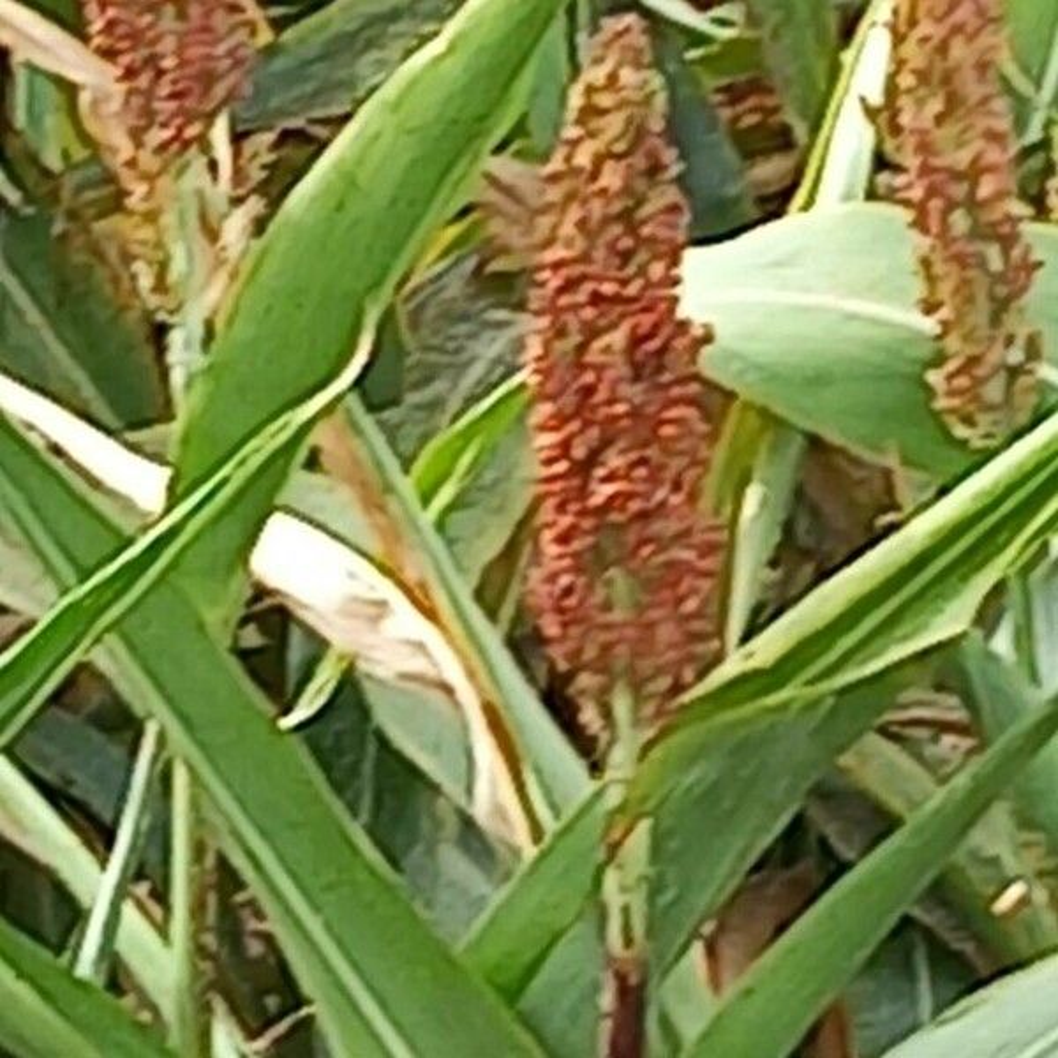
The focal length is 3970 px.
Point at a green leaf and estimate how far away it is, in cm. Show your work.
Pixel: (471, 626)
Edge pixels: (348, 401), (570, 806)
Apparent size = √((570 - 348)² + (806 - 401)²) = 462 px
True size ≈ 17.9 cm
Distance = focal length × true size / apparent size = 3970 × 17.9 / 462 = 153.8 cm
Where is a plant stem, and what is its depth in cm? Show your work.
Pixel: (187, 916)
Edge pixels: (180, 760), (191, 1057)
Apparent size = √((191 - 180)² + (1057 - 760)²) = 297 px
True size ≈ 11.4 cm
Distance = focal length × true size / apparent size = 3970 × 11.4 / 297 = 152.4 cm
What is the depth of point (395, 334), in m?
1.937
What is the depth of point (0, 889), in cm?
193.0
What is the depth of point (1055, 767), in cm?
162.4
